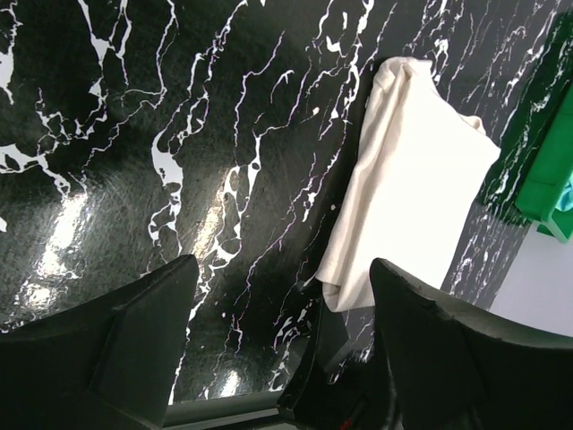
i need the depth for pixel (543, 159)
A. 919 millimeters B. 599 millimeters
B
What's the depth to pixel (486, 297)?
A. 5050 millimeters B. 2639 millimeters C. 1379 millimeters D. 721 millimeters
D
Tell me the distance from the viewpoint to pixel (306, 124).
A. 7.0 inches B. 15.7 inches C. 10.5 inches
C
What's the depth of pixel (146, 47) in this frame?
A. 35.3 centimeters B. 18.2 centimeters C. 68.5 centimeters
B
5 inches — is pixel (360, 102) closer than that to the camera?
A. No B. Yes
A
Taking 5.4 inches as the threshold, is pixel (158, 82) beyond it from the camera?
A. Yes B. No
A
